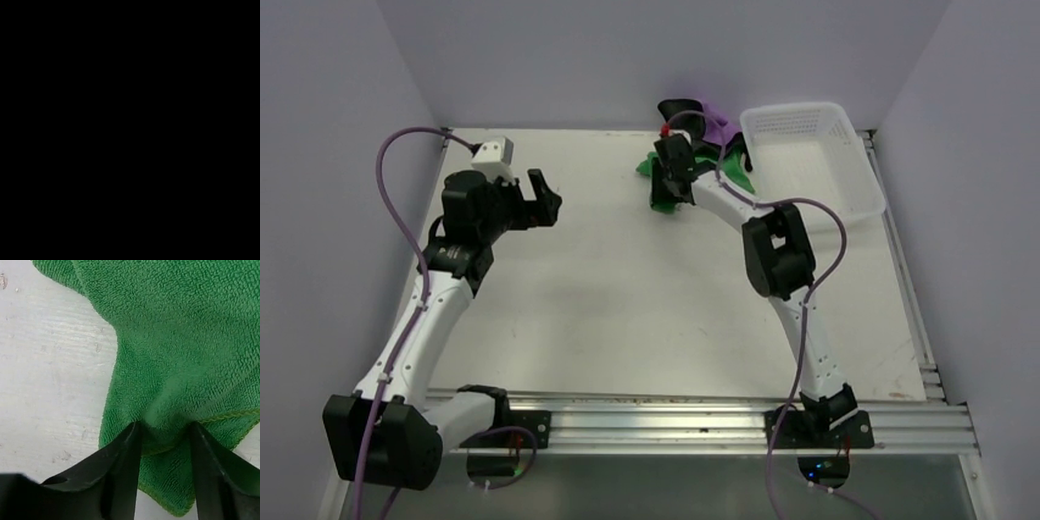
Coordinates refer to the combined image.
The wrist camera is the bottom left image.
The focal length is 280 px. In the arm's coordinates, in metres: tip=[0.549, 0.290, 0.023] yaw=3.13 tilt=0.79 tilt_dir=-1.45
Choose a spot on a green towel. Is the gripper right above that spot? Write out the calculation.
Green towel: pixel (232, 314)
Spot straight below the gripper: (165, 429)
Error right in the image ≈ 0.030 m
Error up in the image ≈ 0.052 m
Image right, in the arm's axes = (cos(yaw), sin(yaw)) = (cos(3.13), sin(3.13)) = (-1.000, 0.012)
Image up, in the arm's axes = (-sin(yaw), cos(yaw)) = (-0.012, -1.000)
Move = error right × image right + error up × image up = 0.030 × (-1.000, 0.012) + 0.052 × (-0.012, -1.000) = (-0.031, -0.052) m
Target = tip + move = (0.549, 0.290) + (-0.031, -0.052) = (0.518, 0.238) m
Length of the move = √((-0.031)² + (-0.052)²) = 0.061 m
Lined up (within 0.02 m)? 0.061 ≥ 0.02, so no
